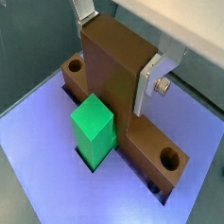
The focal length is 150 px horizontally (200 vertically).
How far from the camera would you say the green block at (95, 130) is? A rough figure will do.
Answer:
roughly 13 cm
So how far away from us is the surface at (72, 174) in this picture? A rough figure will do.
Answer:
roughly 17 cm
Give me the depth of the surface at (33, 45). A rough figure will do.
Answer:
roughly 26 cm
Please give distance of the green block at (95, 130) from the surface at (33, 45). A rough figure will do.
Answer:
roughly 21 cm
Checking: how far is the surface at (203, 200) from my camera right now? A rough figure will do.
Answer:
roughly 22 cm
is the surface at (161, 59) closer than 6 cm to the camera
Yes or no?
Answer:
no
